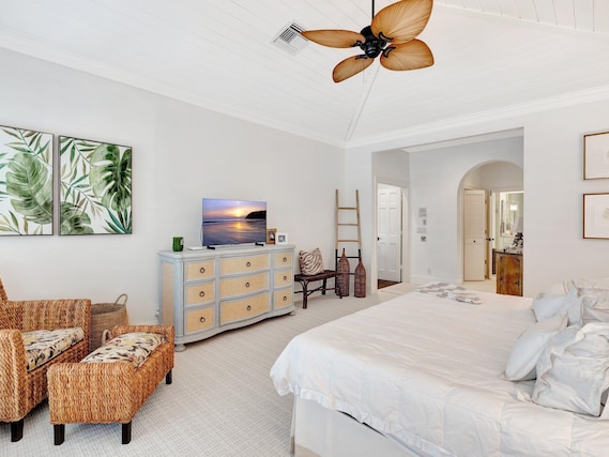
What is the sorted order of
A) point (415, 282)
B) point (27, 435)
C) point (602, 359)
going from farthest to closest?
point (415, 282) > point (27, 435) > point (602, 359)

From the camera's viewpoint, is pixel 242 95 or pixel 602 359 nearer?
pixel 602 359

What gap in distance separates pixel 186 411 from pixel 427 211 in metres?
5.97

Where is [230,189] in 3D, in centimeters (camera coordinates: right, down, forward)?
(-99, -51, 431)

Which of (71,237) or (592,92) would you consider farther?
(592,92)

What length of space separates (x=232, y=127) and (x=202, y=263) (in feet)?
6.38

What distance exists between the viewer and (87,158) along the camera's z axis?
3.10 m

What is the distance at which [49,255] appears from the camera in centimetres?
293

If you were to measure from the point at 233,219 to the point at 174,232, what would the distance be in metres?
0.71

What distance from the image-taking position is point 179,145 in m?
3.79

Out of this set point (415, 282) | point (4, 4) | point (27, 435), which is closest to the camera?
point (27, 435)

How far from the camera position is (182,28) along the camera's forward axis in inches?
116

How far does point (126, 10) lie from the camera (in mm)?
2676

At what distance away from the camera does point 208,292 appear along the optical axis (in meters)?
3.48

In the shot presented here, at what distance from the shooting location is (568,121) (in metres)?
3.91

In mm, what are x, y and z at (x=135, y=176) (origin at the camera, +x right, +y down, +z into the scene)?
(-1820, -563, 3456)

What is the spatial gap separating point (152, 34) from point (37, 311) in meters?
2.56

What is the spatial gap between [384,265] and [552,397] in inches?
245

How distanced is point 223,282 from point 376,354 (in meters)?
2.40

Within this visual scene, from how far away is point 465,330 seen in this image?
6.71 feet

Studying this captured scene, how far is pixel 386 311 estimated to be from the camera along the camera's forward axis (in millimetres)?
2386

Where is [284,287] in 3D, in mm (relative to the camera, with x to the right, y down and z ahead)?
(-281, 803, 4403)
